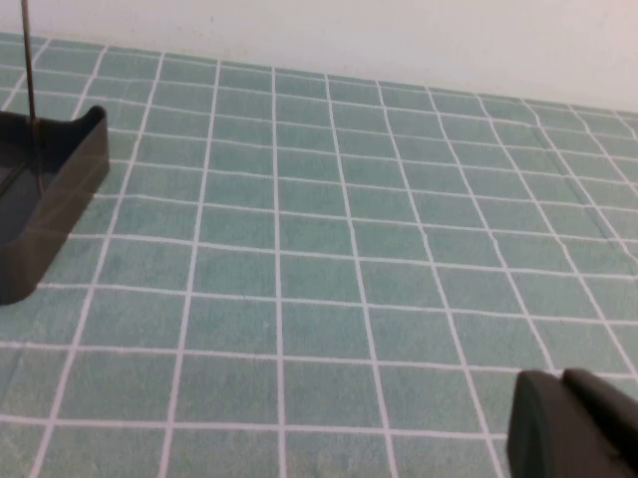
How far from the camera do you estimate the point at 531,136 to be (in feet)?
1.826

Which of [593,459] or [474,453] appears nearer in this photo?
[593,459]

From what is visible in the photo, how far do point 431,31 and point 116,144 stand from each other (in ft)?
1.059

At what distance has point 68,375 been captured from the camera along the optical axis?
0.279 m

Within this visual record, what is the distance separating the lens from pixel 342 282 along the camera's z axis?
1.182 feet

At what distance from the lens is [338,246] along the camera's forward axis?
38.6 cm

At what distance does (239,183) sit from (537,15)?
356 millimetres

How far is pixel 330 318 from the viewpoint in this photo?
33.6cm

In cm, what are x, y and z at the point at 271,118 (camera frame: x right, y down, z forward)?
(-3.7, -11.2, 50.0)

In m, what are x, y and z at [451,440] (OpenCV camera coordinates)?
(0.064, 0.089, 0.289)

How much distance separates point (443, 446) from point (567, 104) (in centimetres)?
46.9

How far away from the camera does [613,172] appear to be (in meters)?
0.531

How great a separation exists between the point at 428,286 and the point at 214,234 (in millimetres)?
135

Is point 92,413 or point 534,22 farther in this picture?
point 534,22

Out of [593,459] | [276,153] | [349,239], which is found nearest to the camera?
[593,459]

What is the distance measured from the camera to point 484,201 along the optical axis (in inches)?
18.05

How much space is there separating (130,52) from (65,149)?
0.593 feet

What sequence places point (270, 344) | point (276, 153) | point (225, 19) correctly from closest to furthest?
point (270, 344) < point (276, 153) < point (225, 19)

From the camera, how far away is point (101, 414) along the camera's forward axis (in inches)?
10.50

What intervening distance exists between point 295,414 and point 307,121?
0.288 m

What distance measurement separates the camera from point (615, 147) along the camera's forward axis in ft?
1.868

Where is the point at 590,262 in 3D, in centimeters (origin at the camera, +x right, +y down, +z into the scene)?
(19.0, 0.7, 42.1)

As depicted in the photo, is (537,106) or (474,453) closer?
(474,453)
